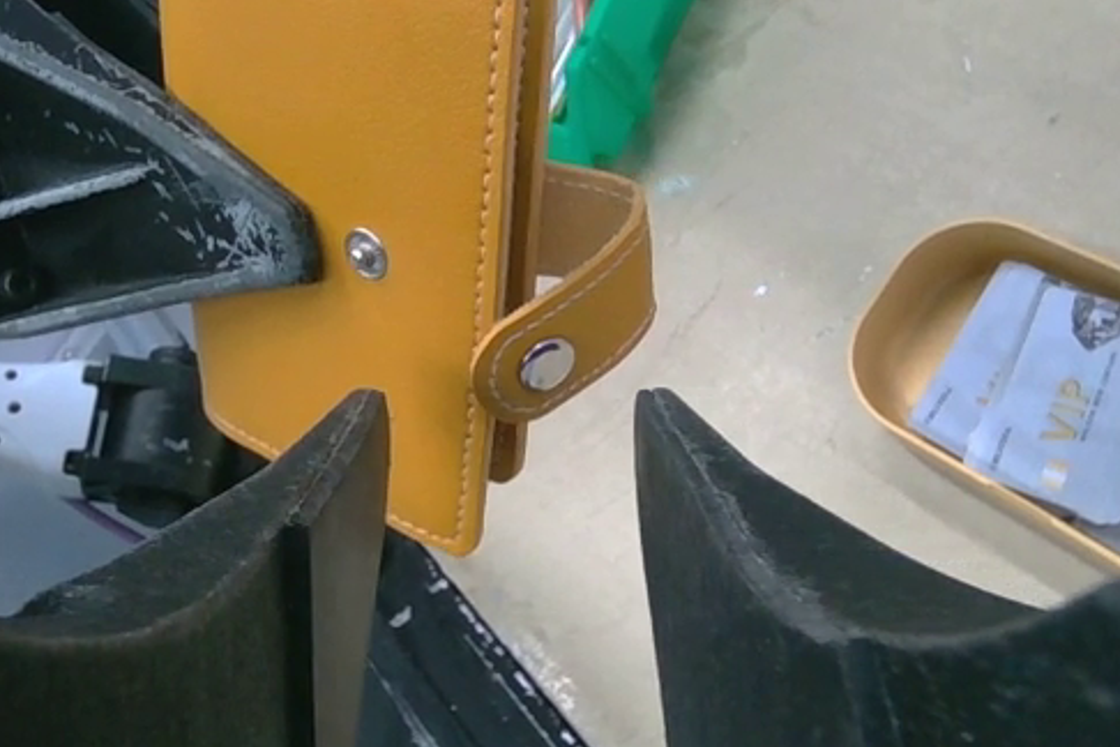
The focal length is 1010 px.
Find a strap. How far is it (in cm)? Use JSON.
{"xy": [579, 323], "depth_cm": 16.1}
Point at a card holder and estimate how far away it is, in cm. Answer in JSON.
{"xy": [356, 28], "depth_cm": 14.5}
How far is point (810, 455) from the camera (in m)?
0.469
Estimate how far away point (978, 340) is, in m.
0.427
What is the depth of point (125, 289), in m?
0.186
